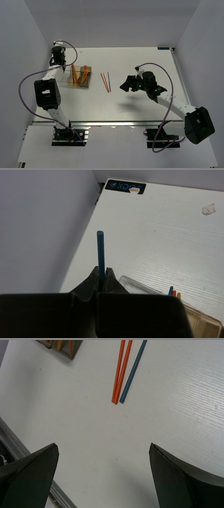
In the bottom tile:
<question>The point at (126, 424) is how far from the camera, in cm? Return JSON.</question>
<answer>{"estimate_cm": 29.7}</answer>
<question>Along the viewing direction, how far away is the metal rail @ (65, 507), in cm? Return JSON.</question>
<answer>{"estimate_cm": 35.7}</answer>
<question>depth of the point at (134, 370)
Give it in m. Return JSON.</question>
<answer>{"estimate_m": 0.299}</answer>
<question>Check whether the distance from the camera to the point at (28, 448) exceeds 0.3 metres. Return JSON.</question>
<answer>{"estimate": true}</answer>
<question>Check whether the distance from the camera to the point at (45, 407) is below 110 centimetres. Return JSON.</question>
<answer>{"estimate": true}</answer>
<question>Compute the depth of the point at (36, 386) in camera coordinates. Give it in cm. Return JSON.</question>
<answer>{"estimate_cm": 46.8}</answer>
